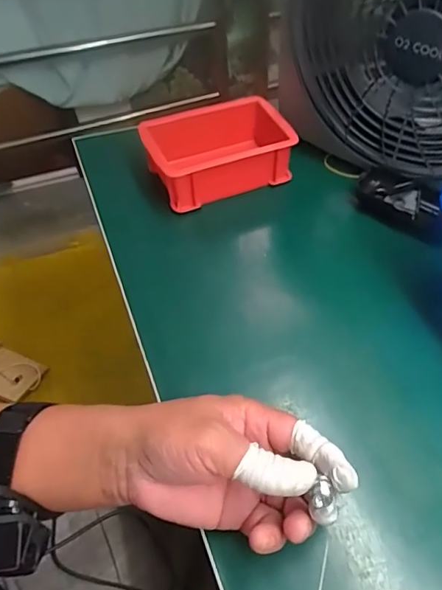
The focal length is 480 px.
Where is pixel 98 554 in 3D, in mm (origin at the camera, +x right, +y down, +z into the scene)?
(-123, 268, 492)

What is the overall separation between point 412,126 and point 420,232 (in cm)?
11.1

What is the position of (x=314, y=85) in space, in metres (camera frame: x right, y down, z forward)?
(0.108, -0.230, 0.538)

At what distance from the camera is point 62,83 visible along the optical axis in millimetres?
1434

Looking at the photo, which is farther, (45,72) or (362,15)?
(45,72)

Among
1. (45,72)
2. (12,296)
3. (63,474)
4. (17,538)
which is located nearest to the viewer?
(17,538)

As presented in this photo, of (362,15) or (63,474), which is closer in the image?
(63,474)

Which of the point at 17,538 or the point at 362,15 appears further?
the point at 362,15

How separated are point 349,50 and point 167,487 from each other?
1.445 feet

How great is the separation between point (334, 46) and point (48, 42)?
1.098 metres

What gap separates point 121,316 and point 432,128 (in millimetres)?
1476

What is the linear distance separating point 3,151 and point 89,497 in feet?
4.579

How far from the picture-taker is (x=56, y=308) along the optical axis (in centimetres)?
177.7

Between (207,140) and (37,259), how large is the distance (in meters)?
1.301

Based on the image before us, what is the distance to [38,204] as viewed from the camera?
1.619 metres

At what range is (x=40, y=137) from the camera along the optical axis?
148.1cm

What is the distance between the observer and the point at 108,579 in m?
0.482

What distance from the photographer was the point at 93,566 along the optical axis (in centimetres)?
48.6

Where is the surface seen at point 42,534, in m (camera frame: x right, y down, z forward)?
(-0.103, 0.142, 0.288)

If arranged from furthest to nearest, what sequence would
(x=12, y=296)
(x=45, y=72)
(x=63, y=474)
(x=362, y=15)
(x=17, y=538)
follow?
(x=12, y=296)
(x=45, y=72)
(x=362, y=15)
(x=63, y=474)
(x=17, y=538)

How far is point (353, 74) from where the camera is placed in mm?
472

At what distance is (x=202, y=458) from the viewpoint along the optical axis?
0.268 m

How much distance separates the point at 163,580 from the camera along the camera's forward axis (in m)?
0.489
